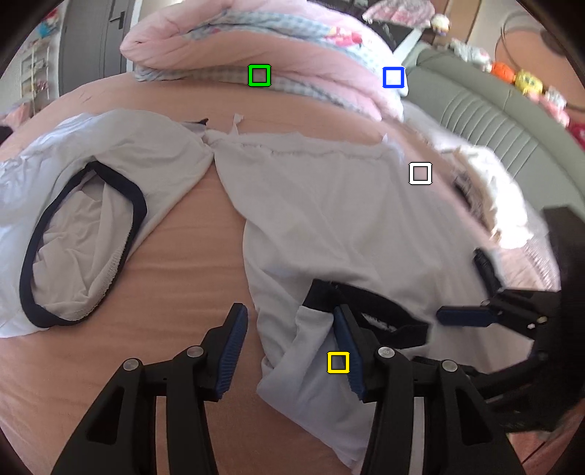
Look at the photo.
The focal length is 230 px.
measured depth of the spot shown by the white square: 0.381 m.
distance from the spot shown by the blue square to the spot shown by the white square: 0.484 m.
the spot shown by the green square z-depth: 0.512 m.
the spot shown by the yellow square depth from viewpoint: 0.106 m.
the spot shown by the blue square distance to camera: 0.549 m.
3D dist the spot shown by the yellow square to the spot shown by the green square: 0.710 m.
